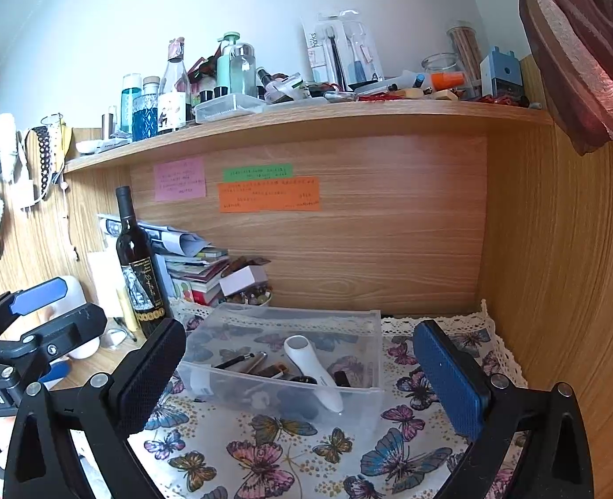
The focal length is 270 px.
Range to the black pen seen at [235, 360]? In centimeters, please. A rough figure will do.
39 cm.

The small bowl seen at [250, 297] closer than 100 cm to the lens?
Yes.

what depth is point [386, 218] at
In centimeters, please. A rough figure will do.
47 cm.

